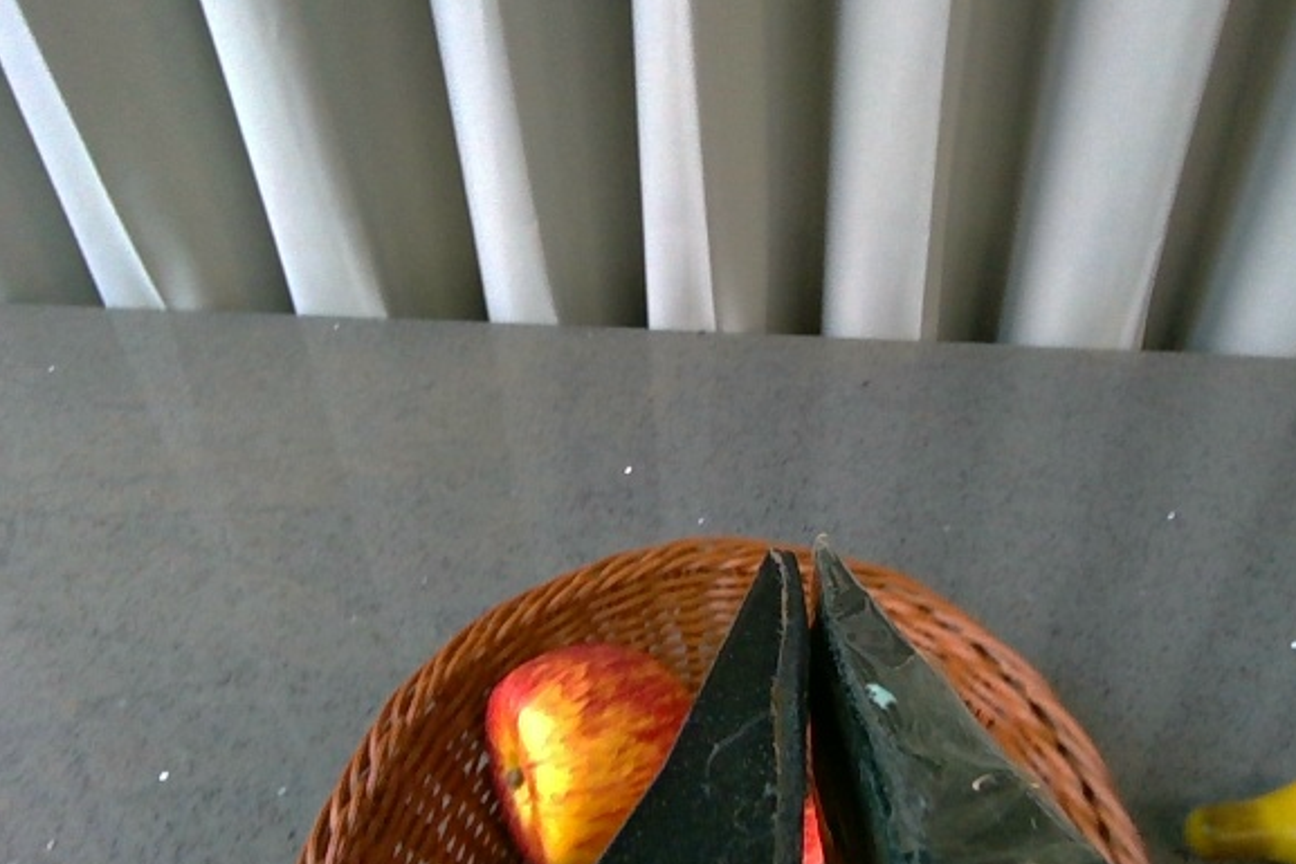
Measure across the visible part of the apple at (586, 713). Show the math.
True size ≈ 6.3 cm
Endpoints: (510, 824), (632, 649)
Size in pixels = √((632 - 510)² + (824 - 649)²) = 213 px
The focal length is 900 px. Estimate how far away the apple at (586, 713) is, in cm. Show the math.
Distance from the camera = focal length × true size / size in pixels = 900 × 6.3 / 213 = 26.6 cm
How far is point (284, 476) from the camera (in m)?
0.502
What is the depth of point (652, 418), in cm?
54.5
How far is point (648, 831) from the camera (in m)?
0.061
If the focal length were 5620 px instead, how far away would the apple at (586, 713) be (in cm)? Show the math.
Distance from the camera = focal length × true size / size in pixels = 5620 × 6.3 / 213 = 166.2 cm
